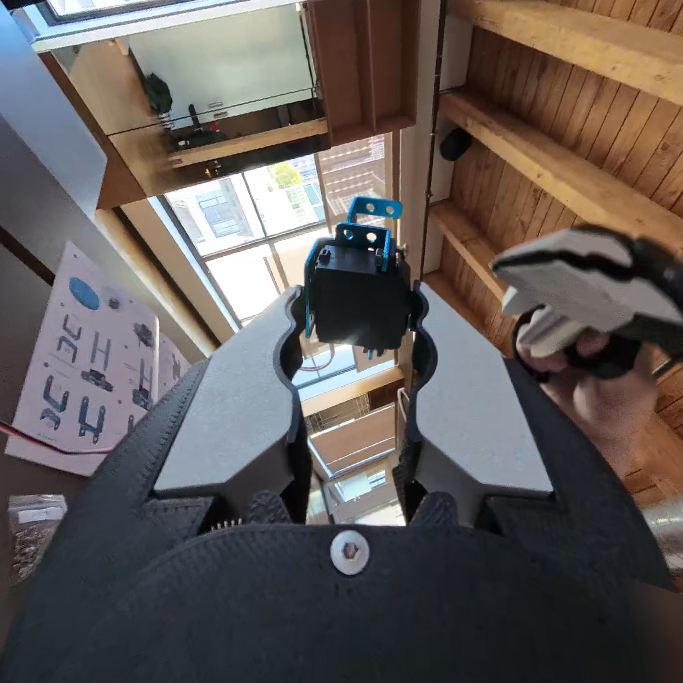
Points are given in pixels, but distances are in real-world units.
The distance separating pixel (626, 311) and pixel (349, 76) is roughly 3351 mm.
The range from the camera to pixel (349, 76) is 2660 mm.
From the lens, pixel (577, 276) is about 142 mm away.
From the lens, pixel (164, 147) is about 2471 mm away.
